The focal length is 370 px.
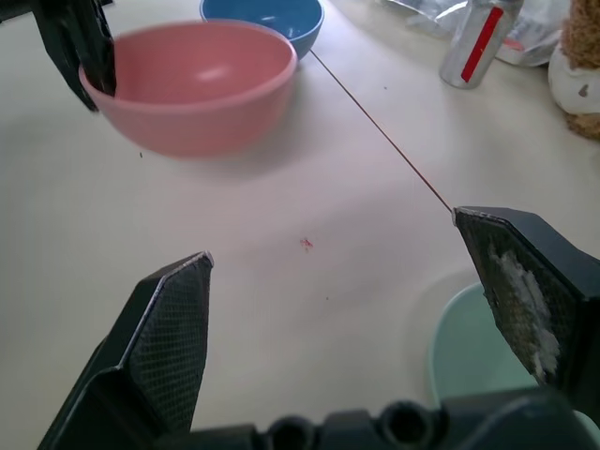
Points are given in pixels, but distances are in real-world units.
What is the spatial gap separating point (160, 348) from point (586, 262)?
0.077 metres

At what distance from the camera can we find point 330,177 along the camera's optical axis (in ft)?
1.091

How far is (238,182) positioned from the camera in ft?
1.011

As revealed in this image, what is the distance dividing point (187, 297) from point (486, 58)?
43.4 cm

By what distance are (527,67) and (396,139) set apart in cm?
24.6

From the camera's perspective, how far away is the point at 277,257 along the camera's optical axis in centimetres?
27.9

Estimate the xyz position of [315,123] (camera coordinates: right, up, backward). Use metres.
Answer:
(0.020, 0.101, -0.367)

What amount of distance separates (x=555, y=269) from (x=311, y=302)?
0.209 metres

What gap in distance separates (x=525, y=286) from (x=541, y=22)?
0.505 metres

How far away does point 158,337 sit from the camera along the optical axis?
0.224 feet

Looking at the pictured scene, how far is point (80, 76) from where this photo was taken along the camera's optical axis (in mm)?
237

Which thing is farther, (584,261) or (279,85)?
(279,85)

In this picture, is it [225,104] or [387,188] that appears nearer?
[225,104]

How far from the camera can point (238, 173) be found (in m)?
0.313

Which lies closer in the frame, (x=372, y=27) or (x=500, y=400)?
(x=500, y=400)

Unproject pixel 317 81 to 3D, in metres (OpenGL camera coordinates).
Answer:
(0.024, 0.158, -0.403)

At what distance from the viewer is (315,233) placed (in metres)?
0.296

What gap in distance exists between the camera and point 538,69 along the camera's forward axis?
470mm

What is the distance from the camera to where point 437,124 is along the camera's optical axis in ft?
1.303

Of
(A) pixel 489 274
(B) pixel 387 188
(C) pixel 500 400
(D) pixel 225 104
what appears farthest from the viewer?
(B) pixel 387 188

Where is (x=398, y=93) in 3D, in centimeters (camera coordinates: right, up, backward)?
(11.6, 14.8, -41.4)

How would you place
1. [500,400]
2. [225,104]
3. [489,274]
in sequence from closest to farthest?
[500,400] → [489,274] → [225,104]

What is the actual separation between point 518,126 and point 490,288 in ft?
1.333
